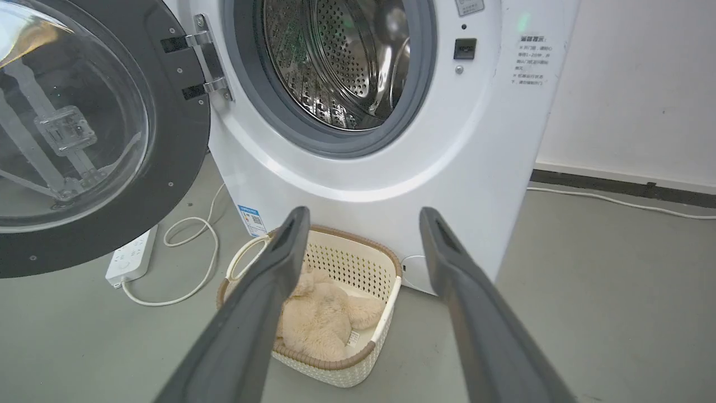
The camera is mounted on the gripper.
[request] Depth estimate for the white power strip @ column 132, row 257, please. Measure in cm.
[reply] approximately 75.2 cm
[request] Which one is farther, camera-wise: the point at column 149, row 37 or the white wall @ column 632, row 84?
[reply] the white wall @ column 632, row 84
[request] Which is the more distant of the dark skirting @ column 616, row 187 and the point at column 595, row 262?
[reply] the dark skirting @ column 616, row 187
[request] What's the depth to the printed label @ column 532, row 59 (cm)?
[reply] approximately 26.7 cm
